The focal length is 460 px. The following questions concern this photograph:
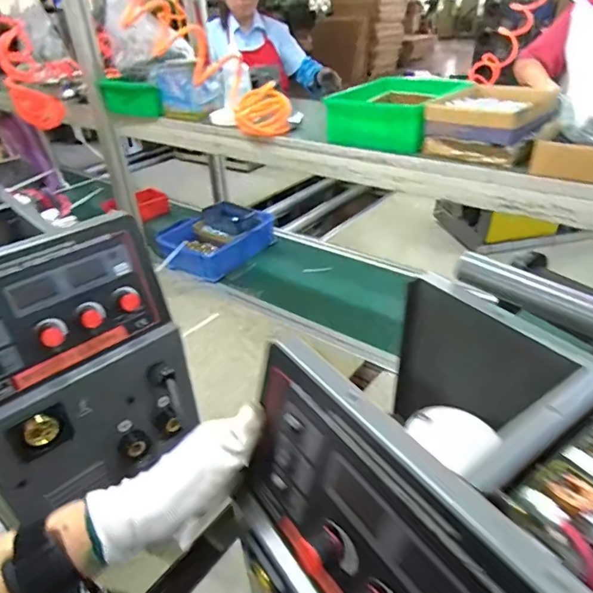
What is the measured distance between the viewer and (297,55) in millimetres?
2125

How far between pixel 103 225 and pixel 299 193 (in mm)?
1399

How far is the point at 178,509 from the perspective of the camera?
0.320m

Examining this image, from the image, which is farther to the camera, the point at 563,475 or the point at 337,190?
the point at 337,190

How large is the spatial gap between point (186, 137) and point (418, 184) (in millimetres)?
673

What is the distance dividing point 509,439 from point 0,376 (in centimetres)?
47.2

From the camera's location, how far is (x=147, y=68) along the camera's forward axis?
0.995 meters

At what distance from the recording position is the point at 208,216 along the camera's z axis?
1379 mm

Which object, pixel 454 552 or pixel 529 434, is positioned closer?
pixel 454 552

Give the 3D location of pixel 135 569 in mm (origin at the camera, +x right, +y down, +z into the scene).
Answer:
(-209, 354, 596)

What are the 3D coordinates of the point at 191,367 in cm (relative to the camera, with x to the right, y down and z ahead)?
(-21.7, 14.7, 94.7)

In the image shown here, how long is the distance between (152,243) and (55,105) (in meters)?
0.411

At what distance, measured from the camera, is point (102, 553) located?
1.016 feet

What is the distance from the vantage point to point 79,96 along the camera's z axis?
1.220 metres

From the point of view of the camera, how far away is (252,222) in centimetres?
133.5

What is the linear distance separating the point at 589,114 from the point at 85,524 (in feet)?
2.372

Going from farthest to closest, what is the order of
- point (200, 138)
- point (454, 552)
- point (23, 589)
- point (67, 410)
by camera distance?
point (200, 138)
point (67, 410)
point (23, 589)
point (454, 552)

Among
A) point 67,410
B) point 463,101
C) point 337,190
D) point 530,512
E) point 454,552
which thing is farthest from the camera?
point 337,190

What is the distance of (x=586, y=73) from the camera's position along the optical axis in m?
0.626

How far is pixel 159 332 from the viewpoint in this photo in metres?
0.565

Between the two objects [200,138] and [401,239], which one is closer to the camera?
[200,138]

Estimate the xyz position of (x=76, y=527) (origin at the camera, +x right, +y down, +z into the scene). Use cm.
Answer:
(-14.6, 15.3, 30.5)

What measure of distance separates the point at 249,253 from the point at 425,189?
66.4 cm
